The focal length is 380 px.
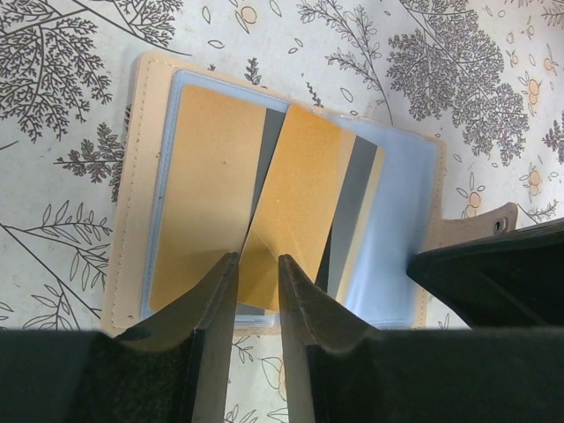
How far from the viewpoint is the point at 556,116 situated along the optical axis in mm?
267

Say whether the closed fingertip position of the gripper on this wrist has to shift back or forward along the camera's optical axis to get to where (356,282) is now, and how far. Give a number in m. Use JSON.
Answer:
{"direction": "forward", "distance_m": 0.032}

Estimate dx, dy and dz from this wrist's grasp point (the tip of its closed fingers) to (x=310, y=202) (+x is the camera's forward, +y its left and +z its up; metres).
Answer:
(0.018, -0.022, 0.024)

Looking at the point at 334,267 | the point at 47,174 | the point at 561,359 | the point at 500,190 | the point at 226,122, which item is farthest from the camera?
the point at 500,190

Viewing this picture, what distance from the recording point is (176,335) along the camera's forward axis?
0.07 metres

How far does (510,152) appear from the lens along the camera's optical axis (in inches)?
9.59

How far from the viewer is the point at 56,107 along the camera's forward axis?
0.13 metres

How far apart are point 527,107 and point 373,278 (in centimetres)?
16.7

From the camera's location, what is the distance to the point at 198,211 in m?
0.15

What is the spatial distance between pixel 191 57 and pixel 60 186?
0.233 ft

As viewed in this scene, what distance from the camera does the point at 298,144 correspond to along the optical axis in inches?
6.47

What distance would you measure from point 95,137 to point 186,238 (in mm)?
50

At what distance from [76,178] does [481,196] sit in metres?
0.22

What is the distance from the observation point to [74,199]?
13.1 cm

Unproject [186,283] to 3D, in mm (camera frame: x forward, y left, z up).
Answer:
(143, 37, -27)

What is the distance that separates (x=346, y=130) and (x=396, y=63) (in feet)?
0.18

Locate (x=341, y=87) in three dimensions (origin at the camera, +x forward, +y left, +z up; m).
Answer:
(0.185, -0.028, 0.060)

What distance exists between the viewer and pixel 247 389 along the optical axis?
160mm

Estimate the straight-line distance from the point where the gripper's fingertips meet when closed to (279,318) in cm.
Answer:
3.0

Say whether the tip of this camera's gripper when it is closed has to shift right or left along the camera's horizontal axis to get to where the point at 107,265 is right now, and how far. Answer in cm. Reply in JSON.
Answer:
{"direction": "left", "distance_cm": 5.5}

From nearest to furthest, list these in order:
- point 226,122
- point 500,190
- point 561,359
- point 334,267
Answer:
point 561,359
point 226,122
point 334,267
point 500,190

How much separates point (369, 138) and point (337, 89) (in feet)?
0.09

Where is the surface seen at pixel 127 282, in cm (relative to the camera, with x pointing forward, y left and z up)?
(13.5, 5.7, -2.6)

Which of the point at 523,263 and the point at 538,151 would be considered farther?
the point at 538,151

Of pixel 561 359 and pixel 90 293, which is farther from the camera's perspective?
pixel 90 293

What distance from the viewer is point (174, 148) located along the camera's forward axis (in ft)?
0.47

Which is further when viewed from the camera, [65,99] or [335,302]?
[65,99]
